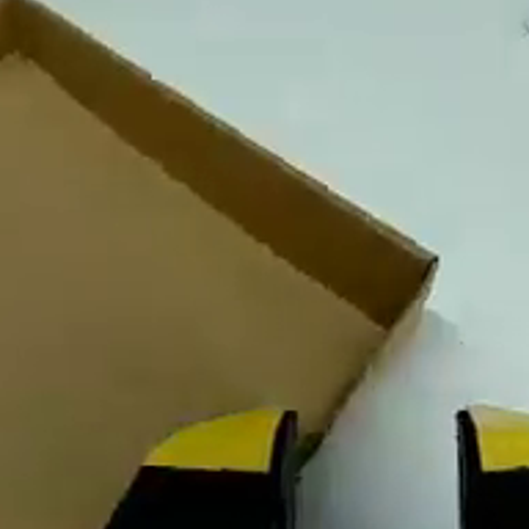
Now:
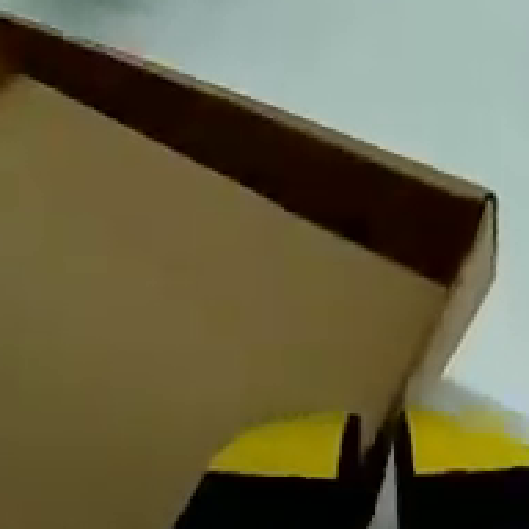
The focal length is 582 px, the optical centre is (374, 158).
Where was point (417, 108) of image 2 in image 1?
[390, 32]
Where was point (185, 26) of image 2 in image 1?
out of view
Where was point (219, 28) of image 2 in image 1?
out of view
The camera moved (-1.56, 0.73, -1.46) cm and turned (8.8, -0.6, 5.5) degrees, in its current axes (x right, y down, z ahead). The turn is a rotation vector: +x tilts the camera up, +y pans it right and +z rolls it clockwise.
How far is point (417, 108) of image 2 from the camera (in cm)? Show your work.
Same point in image 1: (390, 32)
Lens distortion: small
Without the rotation = (390, 32) rotated by (-8.8, 0.6, -5.5) degrees = (388, 122)
Parallax in x = 388 - 417 = -29 px
Pixels from centre = 388 - 374 = 14 px
Depth = (focal length * move right - pixels from centre * move ahead) / parallax = (582 * (-1.56) - 14 * (-1.46)) / (-29) = (-907.92 - (-20.44)) / (-29) = -887.48 / (-29) = 30.6 cm
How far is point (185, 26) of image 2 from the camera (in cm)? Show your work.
Same point in image 1: out of view, so can't triangulate
Estimated depth ~ 40.6 cm
